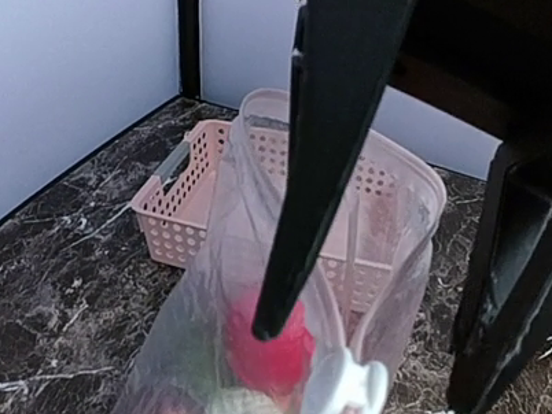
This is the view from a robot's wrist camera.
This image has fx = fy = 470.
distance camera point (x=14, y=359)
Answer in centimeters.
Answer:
~41.1 cm
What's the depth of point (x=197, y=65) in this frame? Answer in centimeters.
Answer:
~89.5 cm
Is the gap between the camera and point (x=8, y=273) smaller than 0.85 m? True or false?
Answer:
true
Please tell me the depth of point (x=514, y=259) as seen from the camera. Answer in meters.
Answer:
~0.097 m
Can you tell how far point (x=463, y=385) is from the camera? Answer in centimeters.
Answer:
~8.4 cm
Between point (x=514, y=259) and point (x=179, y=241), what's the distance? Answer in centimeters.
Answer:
~42.5 cm
